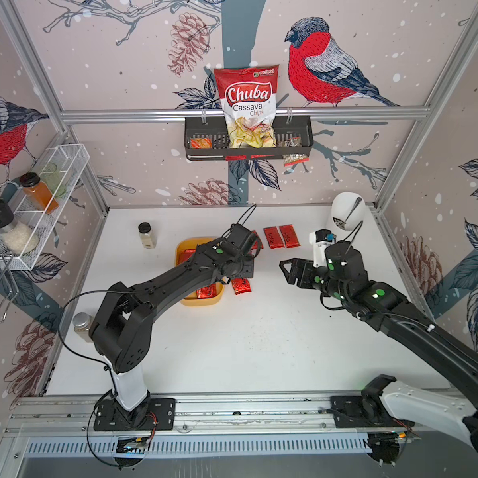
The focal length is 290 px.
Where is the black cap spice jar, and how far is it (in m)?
(147, 237), 1.042 m
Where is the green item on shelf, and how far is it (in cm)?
(52, 178), 76.8 cm
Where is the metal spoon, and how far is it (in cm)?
(341, 224), 110.0 cm
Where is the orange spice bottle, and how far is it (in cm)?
(40, 196), 73.1 cm
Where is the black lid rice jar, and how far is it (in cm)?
(21, 240), 66.2 cm
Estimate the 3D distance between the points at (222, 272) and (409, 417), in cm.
47.5
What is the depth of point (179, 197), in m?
1.246
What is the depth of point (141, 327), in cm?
44.8
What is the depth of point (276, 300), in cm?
93.2
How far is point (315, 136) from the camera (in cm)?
105.0
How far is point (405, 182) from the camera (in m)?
1.110
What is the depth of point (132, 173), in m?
1.164
